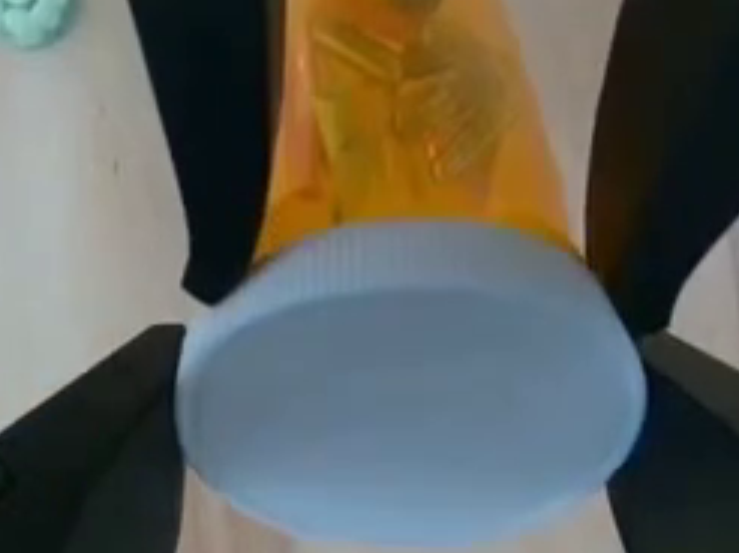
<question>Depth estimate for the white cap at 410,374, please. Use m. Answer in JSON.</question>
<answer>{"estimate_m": 0.089}</answer>
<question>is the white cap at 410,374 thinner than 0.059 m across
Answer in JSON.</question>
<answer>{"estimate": true}</answer>
